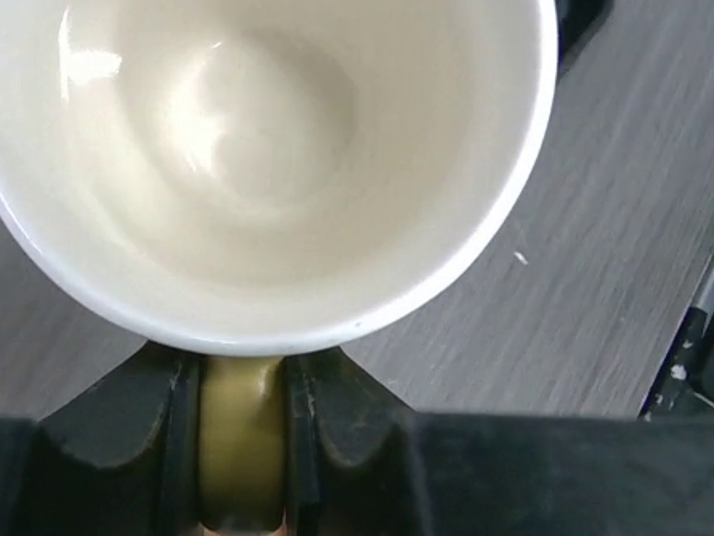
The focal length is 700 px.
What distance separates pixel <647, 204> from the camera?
41.8 centimeters

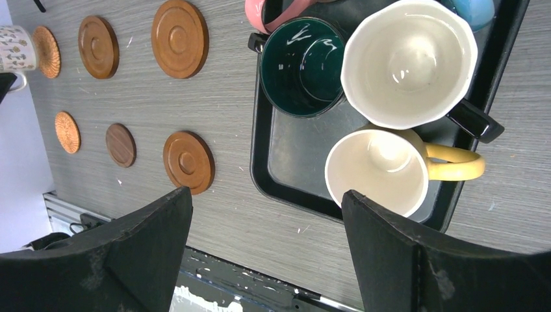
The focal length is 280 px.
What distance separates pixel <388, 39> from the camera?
21.8 centimeters

